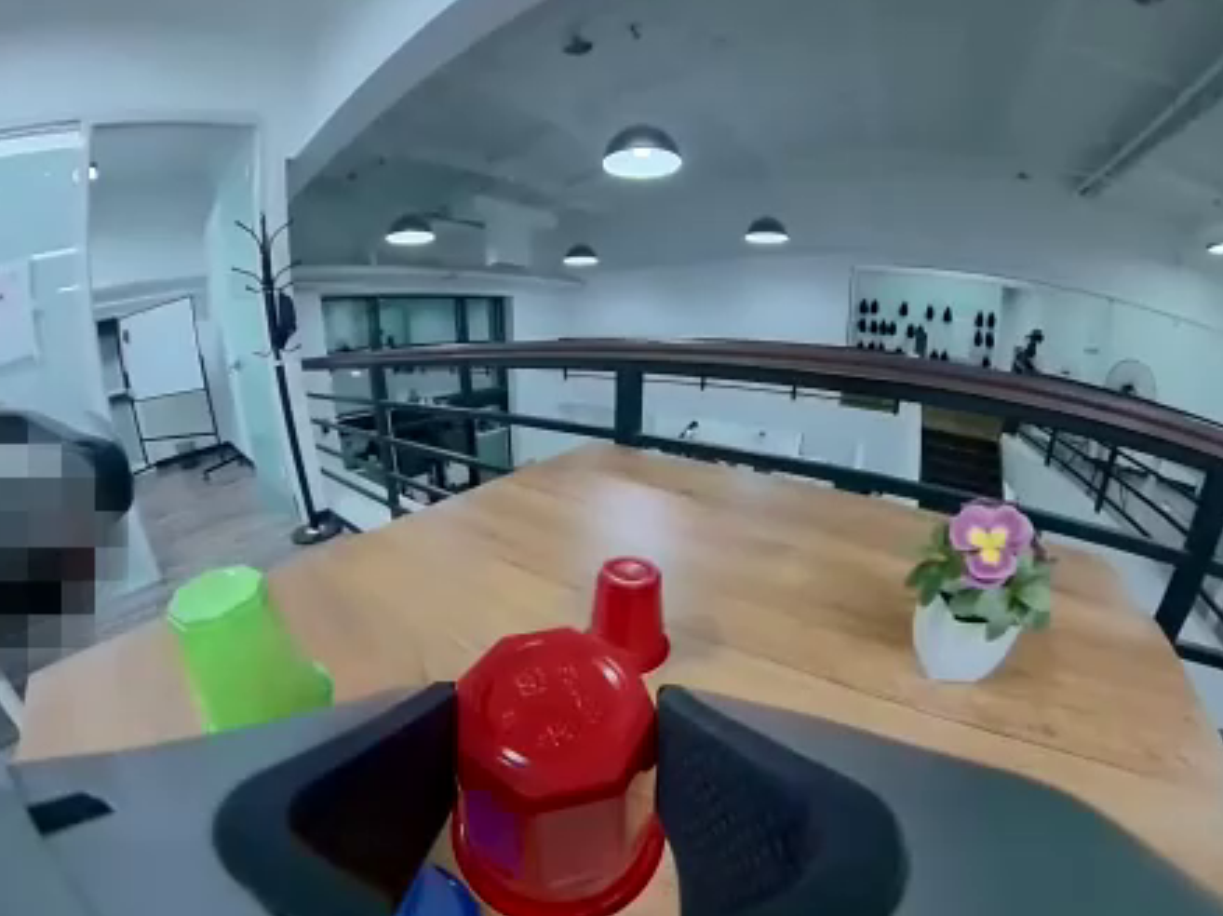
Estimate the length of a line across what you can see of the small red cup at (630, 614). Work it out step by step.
True size ≈ 5.3 cm
Edges: (593, 614), (663, 614)
Apparent size = 663 − 593 = 70 px
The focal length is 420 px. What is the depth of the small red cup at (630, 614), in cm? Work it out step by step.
Distance from the camera = focal length × true size ÷ apparent size = 420 × 5.3 ÷ 70 = 31.8 cm
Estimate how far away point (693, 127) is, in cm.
335.3
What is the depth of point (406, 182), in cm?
417.2
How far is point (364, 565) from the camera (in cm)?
46.8
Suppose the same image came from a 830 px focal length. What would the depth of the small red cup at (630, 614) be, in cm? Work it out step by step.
Distance from the camera = focal length × true size ÷ apparent size = 830 × 5.3 ÷ 70 = 62.8 cm
